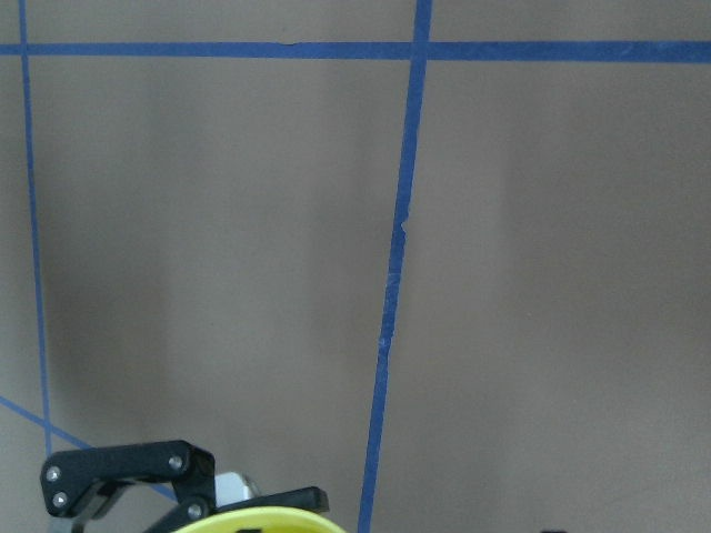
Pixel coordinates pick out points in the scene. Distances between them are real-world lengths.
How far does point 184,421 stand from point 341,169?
0.28 meters

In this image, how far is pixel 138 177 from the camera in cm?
43.3

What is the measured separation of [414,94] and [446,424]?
211 mm

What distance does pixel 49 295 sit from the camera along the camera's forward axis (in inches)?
20.76

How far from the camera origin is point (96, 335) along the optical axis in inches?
19.79

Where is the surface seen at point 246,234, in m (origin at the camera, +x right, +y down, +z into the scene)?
(-0.083, -0.023, 0.389)

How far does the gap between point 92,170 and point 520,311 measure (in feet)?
1.26

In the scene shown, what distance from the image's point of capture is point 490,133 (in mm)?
290

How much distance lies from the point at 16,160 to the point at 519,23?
490 millimetres

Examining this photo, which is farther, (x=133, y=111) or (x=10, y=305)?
(x=10, y=305)

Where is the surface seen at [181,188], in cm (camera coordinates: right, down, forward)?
(-14.0, -6.1, 41.1)

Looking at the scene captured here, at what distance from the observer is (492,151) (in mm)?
292

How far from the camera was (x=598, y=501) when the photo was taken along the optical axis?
299mm

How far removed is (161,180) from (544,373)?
32.4cm

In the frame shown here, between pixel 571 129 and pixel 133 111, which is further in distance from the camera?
pixel 133 111

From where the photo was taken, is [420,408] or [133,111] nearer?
[420,408]

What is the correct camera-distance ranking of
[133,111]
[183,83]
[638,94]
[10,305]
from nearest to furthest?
[638,94]
[183,83]
[133,111]
[10,305]

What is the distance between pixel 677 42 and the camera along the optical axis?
0.24 metres

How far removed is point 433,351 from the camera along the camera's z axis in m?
0.33

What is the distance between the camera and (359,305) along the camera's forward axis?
1.157 feet

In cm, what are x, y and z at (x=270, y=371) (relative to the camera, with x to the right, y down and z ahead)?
(-6.7, 8.4, 40.2)

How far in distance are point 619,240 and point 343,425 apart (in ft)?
0.74

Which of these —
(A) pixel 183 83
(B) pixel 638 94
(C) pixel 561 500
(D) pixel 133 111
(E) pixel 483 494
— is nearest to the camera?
(B) pixel 638 94
